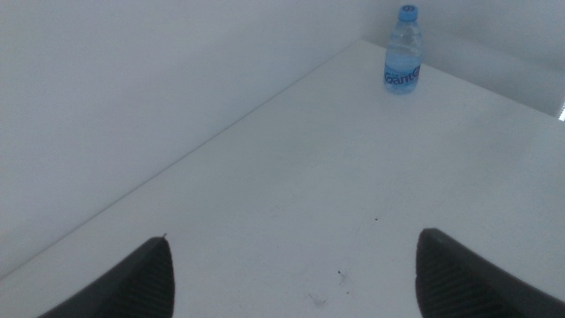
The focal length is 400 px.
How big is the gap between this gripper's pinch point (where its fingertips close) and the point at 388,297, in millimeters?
436

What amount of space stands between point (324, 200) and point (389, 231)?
0.359ft

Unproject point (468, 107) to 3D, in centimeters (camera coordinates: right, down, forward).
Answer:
(32.1, -9.5, 71.0)

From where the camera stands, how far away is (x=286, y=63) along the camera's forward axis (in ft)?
2.57

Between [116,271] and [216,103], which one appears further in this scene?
[216,103]

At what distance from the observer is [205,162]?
71.0 cm

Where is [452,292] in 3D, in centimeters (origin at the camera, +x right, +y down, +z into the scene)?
(4.0, 3.2, 9.7)

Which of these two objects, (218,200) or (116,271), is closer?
(116,271)

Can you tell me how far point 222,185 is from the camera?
67.0 centimetres

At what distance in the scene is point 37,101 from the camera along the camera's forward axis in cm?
50.7

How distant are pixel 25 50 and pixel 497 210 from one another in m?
0.64

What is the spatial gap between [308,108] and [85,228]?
440mm

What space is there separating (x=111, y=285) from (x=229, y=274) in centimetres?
49.6

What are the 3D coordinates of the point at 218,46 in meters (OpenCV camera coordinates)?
(-0.111, -0.187, 0.652)

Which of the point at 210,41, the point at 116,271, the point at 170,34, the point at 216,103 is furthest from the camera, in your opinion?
the point at 216,103

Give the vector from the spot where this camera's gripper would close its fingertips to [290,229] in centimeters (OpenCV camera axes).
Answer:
(0.1, 7.3, 47.7)

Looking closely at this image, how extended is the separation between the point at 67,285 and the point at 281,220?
1.069 feet

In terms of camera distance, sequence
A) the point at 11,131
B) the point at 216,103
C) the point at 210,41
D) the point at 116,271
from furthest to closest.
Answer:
1. the point at 216,103
2. the point at 210,41
3. the point at 11,131
4. the point at 116,271

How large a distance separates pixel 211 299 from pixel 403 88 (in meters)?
0.50

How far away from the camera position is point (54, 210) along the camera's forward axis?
1.997ft

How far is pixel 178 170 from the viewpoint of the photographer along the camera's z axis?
0.71 meters

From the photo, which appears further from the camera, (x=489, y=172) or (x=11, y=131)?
(x=489, y=172)

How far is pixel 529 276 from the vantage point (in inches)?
19.83

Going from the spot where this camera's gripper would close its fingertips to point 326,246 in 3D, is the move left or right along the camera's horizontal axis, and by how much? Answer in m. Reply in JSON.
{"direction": "right", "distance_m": 0.053}

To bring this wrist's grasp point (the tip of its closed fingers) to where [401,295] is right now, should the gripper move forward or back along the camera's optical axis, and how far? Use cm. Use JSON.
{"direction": "forward", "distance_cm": 39.1}

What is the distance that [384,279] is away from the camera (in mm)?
526

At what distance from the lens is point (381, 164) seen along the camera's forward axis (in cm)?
65.2
